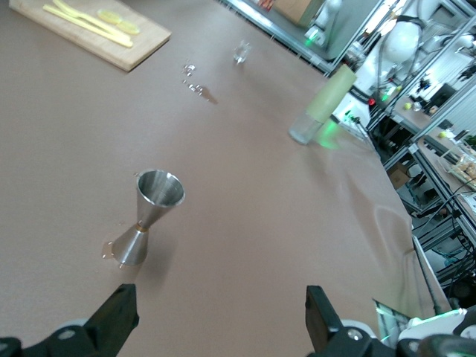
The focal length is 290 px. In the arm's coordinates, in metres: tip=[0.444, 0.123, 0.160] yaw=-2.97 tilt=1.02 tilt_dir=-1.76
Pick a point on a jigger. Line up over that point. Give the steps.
Jigger: pixel (161, 193)
Going straight down, the gripper lands: below the image
Gap right in the image ≈ -0.037 m
Gap up in the image ≈ 0.134 m
Image right, in the arm's axes = (cos(yaw), sin(yaw)) = (cos(-2.97), sin(-2.97)) = (-0.985, -0.171)
Image up, in the arm's axes = (-sin(yaw), cos(yaw)) = (0.171, -0.985)
Move = gap right * image right + gap up * image up = -0.037 * (-0.985, -0.171) + 0.134 * (0.171, -0.985) = (0.059, -0.126) m
New position = tip + move = (0.444, 0.123) + (0.059, -0.126) = (0.503, -0.003) m
Length of the move = sqrt(0.059^2 + (-0.126)^2) = 0.139 m
Lined up before the move (within 0.02 m)? 0.139 >= 0.02, so no
